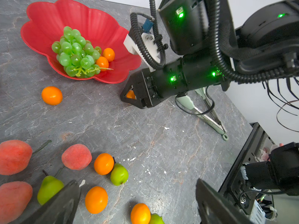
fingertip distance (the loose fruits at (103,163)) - 129 millimetres
